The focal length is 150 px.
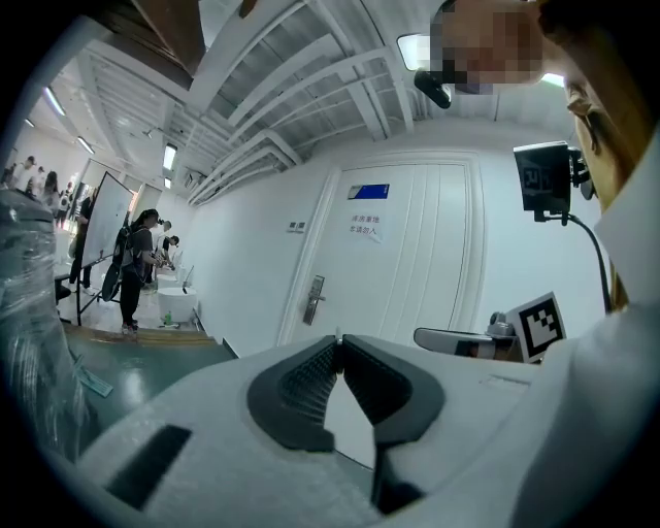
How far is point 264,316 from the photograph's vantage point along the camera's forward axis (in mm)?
1194

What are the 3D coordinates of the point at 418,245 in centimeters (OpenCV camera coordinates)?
(45.0, -8.4, 75.8)

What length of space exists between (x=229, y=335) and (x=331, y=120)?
7.950 ft

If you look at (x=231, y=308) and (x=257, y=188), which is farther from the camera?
(x=257, y=188)

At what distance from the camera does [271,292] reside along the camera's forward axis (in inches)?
47.73

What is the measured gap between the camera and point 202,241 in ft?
8.34

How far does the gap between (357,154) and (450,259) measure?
3.383 feet

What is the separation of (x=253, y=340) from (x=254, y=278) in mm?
568

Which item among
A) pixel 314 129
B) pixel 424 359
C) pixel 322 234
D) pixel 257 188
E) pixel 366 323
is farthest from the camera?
pixel 257 188

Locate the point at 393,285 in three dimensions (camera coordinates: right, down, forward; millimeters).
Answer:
(319, 123, 782)

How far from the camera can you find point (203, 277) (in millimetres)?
2110

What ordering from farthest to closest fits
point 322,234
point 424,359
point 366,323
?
point 322,234 > point 366,323 > point 424,359

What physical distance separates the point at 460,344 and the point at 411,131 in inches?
54.33

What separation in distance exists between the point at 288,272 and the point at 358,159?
1036 millimetres

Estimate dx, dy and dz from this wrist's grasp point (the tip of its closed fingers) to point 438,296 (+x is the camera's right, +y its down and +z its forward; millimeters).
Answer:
(503, 114, 548)

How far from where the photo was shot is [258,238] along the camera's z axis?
4.849ft

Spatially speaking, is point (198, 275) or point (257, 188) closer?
point (257, 188)

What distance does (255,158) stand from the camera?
1.43 m

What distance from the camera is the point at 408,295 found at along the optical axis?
0.73 meters

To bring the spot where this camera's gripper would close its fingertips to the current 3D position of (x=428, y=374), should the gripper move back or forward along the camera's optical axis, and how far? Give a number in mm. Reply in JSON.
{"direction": "back", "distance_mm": 56}

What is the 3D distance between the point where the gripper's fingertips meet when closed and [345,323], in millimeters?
812

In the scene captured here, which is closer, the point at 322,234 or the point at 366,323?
the point at 366,323

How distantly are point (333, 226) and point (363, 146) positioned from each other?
28.90 inches

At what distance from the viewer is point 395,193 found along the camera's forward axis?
879 millimetres

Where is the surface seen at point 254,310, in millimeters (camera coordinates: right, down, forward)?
(-709, 444, 1281)

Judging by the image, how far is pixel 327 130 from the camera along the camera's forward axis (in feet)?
4.20

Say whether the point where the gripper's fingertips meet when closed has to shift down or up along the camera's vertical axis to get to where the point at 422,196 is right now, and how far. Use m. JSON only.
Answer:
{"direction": "up", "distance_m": 0.434}
